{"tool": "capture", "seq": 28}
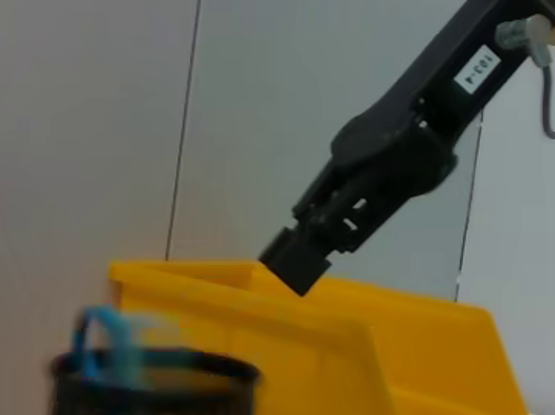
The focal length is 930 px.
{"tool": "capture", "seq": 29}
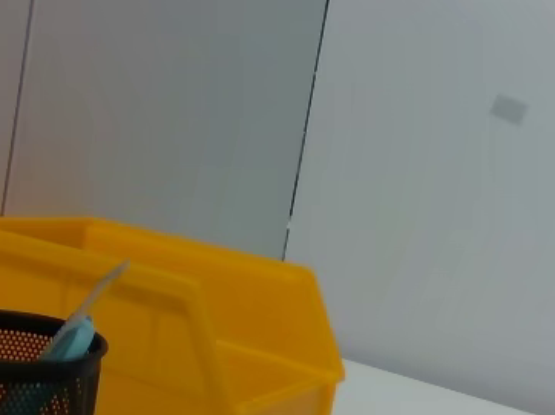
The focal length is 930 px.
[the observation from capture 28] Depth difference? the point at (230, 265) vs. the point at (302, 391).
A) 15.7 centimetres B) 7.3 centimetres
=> A)
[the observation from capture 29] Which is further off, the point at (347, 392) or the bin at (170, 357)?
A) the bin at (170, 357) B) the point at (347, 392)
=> B)
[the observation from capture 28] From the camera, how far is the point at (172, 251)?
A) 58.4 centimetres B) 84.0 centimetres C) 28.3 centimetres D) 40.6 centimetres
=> A)
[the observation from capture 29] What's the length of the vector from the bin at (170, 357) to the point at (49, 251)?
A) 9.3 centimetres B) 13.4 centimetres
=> A)
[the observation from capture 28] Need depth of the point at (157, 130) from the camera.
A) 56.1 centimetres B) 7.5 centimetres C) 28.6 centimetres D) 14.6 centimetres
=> A)
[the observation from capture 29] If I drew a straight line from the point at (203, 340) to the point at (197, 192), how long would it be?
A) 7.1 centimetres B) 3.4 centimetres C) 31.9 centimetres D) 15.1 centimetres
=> C)
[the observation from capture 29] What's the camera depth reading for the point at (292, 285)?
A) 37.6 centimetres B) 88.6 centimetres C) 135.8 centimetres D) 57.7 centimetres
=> D)
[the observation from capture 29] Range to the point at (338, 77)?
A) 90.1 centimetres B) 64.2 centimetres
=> A)
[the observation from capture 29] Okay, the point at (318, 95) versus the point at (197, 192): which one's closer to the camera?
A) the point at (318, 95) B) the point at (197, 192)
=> B)
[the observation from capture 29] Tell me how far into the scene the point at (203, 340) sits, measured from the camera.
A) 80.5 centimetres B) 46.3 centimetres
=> B)
